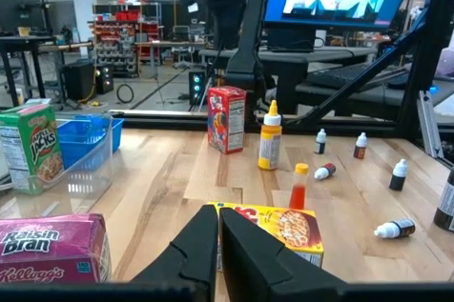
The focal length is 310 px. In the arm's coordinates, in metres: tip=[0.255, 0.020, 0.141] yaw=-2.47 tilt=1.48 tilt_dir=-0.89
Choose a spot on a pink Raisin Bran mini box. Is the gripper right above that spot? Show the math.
Pink Raisin Bran mini box: pixel (41, 251)
Spot straight below the gripper: below the picture
Gap right in the picture ≈ -0.097 m
Gap up in the picture ≈ 0.047 m
Picture right, in the arm's axes = (cos(yaw), sin(yaw)) = (cos(-2.47), sin(-2.47)) = (-0.783, -0.622)
Picture up, in the arm's axes = (-sin(yaw), cos(yaw)) = (0.622, -0.783)
Move = gap right × picture right + gap up × picture up = -0.097 × (-0.783, -0.622) + 0.047 × (0.622, -0.783) = (0.105, 0.024) m
Goal = tip + move = (0.255, 0.020) + (0.105, 0.024) = (0.360, 0.044) m
Distance to move = √(0.105² + 0.024²) = 0.108 m
Lined up (within 0.02 m)? 0.108 ≥ 0.02, so no
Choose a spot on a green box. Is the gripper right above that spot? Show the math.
Green box: pixel (27, 124)
Spot straight below the gripper: below the picture
Gap right in the picture ≈ -0.249 m
Gap up in the picture ≈ 0.335 m
Picture right, in the arm's axes = (cos(yaw), sin(yaw)) = (cos(-2.47), sin(-2.47)) = (-0.783, -0.622)
Picture up, in the arm's axes = (-sin(yaw), cos(yaw)) = (0.622, -0.783)
Move = gap right × picture right + gap up × picture up = -0.249 × (-0.783, -0.622) + 0.335 × (0.622, -0.783) = (0.403, -0.107) m
Goal = tip + move = (0.255, 0.020) + (0.403, -0.107) = (0.658, -0.087) m
Distance to move = √(0.403² + (-0.107)²) = 0.417 m
Lined up (within 0.02 m)? 0.417 ≥ 0.02, so no
